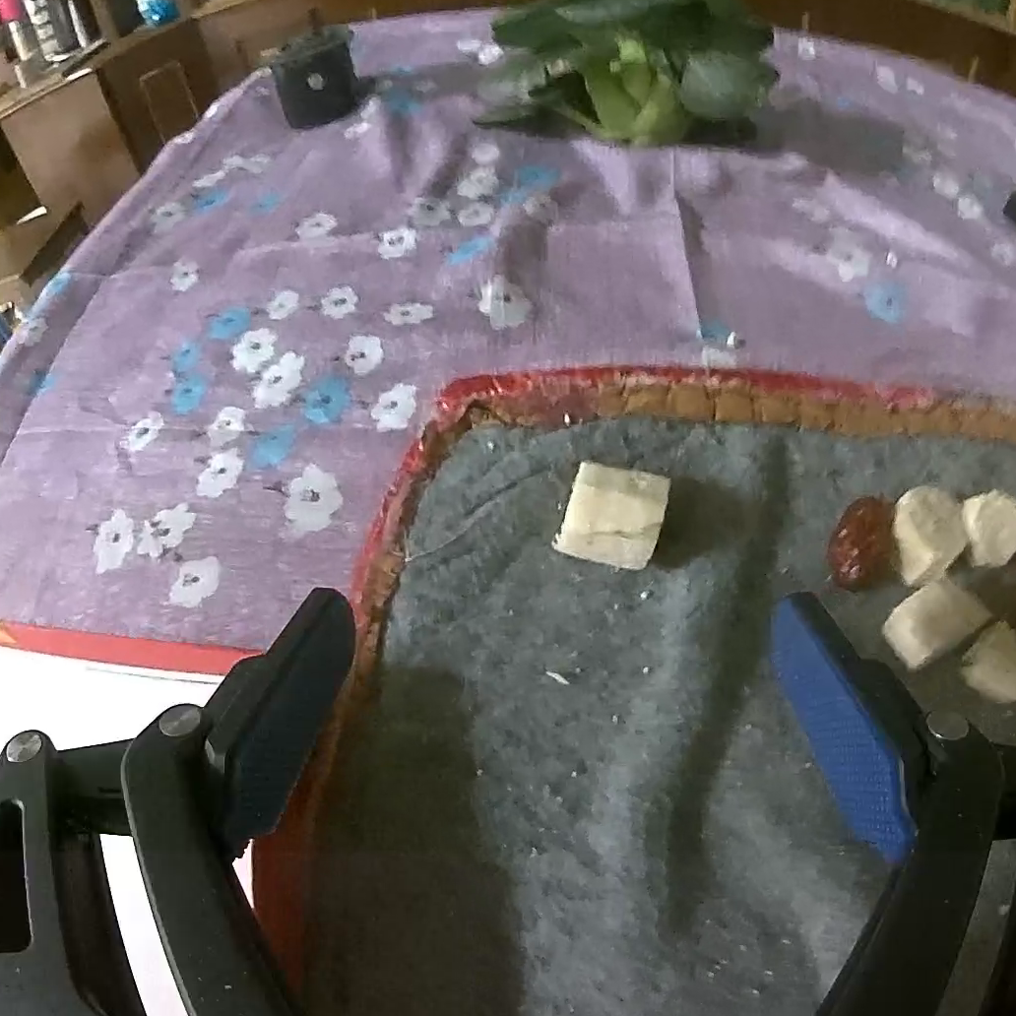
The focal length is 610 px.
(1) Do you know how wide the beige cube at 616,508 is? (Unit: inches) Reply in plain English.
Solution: Close to 1.0 inches.
